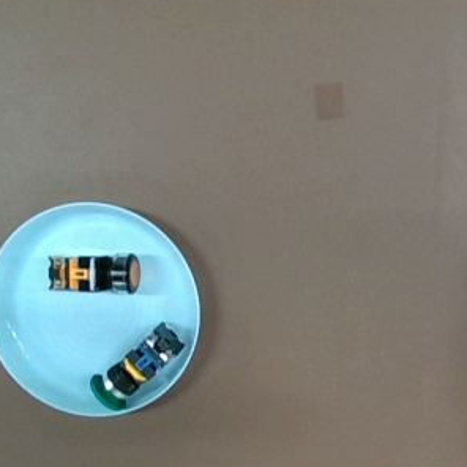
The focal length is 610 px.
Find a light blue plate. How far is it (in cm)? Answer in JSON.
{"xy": [56, 338], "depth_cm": 54.2}
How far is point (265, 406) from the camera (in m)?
0.549
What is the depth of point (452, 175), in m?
0.520
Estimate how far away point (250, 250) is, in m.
0.531
